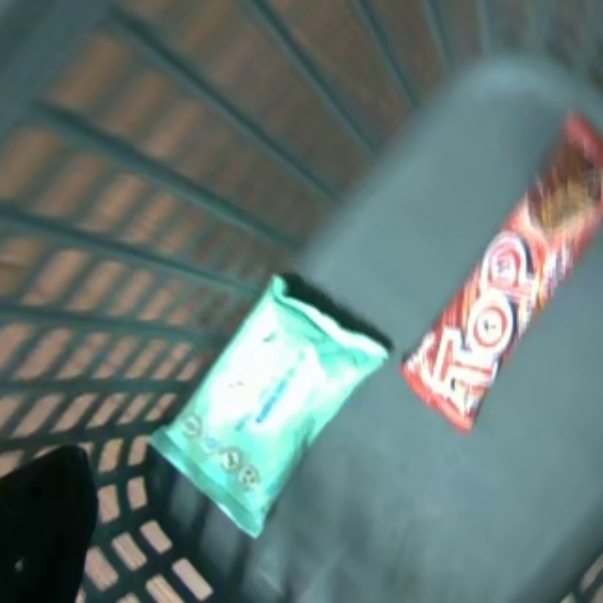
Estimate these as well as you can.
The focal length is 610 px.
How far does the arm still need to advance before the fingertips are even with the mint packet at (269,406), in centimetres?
20.6 centimetres.

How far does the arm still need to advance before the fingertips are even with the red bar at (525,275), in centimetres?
23.7 centimetres.

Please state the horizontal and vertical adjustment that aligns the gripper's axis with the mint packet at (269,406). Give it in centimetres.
Left: 6.2 centimetres, then down: 15.3 centimetres.

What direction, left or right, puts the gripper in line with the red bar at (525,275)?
Right.

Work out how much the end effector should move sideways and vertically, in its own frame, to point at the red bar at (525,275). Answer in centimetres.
Right: 8.3 centimetres, then down: 8.4 centimetres.

